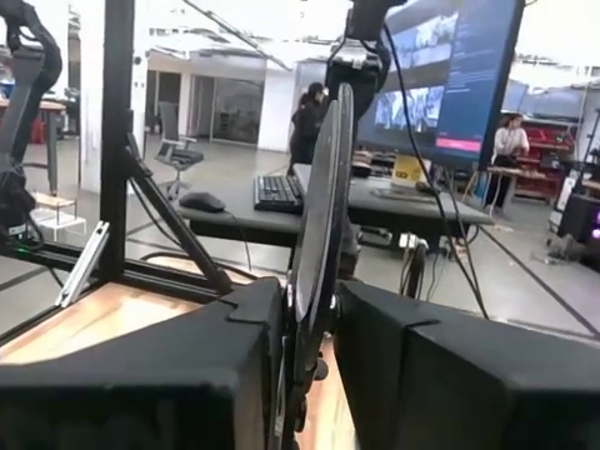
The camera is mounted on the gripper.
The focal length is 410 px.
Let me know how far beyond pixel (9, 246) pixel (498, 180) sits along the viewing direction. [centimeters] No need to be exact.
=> 454 cm.
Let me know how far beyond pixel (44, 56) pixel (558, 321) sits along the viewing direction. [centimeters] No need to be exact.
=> 216 cm.
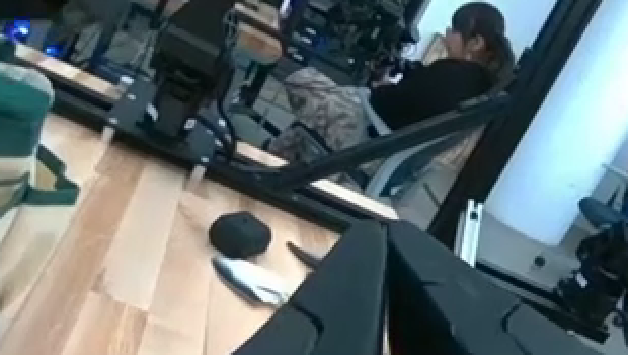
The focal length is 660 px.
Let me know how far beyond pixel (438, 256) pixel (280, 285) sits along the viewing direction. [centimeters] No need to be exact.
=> 56 cm.
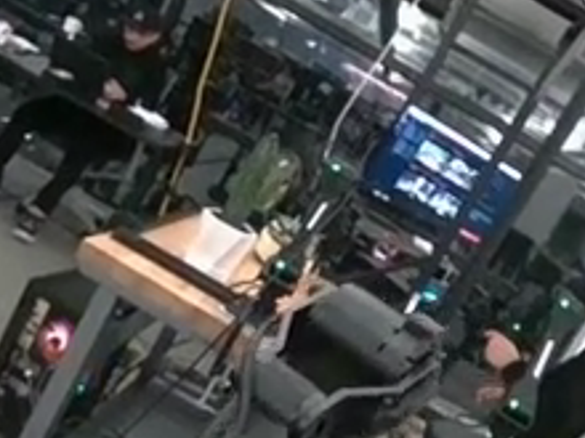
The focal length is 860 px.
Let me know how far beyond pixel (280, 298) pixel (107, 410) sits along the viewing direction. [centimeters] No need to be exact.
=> 62 cm.
